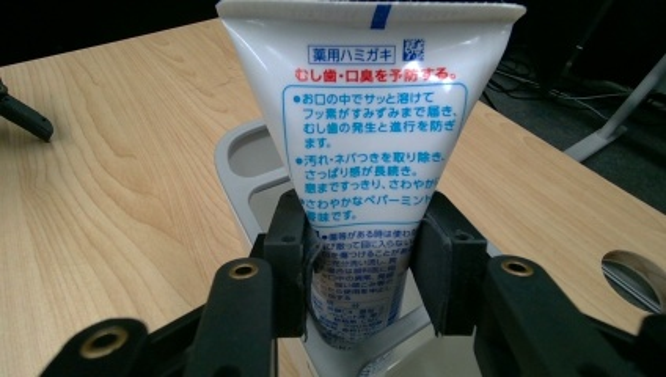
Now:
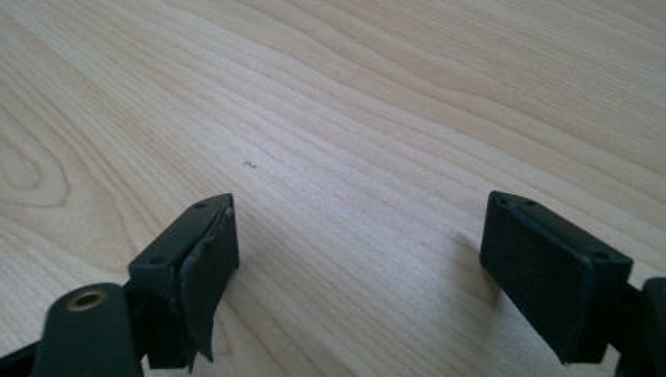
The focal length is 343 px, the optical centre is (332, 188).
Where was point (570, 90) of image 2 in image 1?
out of view
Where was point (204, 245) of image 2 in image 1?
on the gripper
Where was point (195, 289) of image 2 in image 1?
on the gripper
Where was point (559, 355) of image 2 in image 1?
on the gripper
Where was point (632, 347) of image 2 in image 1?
on the gripper
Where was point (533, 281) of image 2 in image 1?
on the gripper
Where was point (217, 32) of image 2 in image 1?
out of view
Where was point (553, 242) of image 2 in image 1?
on the gripper
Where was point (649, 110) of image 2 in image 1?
out of view
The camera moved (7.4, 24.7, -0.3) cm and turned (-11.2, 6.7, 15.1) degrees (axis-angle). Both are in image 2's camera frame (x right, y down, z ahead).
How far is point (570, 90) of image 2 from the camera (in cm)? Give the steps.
Match in image 1: out of view, so can't triangulate
Estimated depth ~ 14.0 cm
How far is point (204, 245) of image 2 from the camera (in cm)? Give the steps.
Match in image 1: it moves with the camera, so can't triangulate
Estimated depth ~ 6.9 cm
